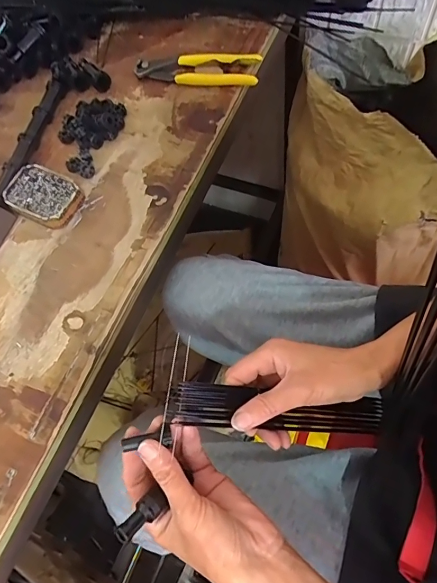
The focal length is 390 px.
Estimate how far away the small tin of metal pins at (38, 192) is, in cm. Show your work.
Edges: (11, 180), (76, 211)
Actual span across the line of sight ≈ 8.5 cm
Span in the image = √((76 − 11)² + (211 − 180)²) = 72 px
Distance = focal length × actual span / span in the image = 390 × 8.5 / 72 = 46.0 cm
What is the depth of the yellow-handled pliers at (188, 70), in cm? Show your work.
Edges: (137, 62), (261, 62)
Actual span across the line of sight ≈ 16.1 cm
Span in the image = 261 − 137 = 124 px
Distance = focal length × actual span / span in the image = 390 × 16.1 / 124 = 50.6 cm
